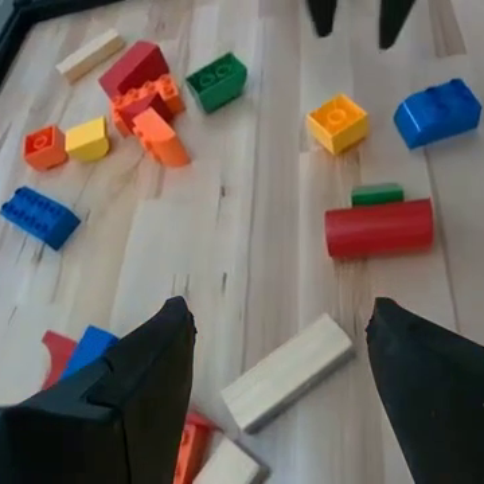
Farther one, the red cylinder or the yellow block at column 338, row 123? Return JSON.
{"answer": "yellow block"}
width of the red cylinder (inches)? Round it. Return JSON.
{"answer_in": 1}
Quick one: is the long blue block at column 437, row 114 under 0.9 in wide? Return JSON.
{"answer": false}
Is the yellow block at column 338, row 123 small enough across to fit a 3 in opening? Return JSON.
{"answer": true}
